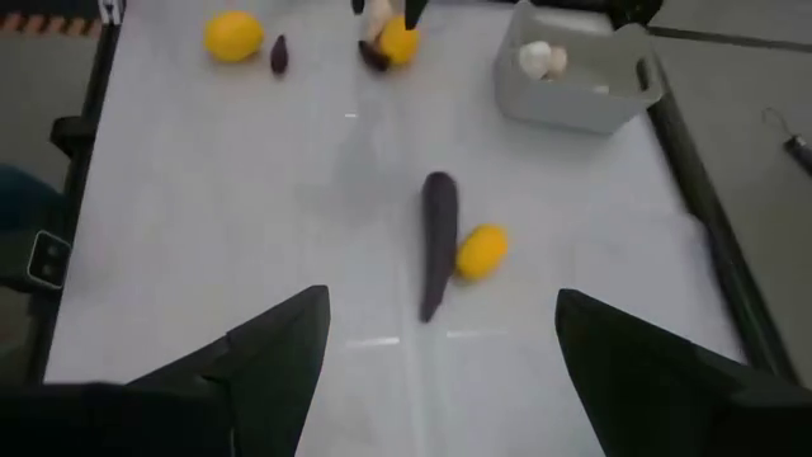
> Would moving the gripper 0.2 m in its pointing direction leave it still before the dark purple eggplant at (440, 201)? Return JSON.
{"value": true}
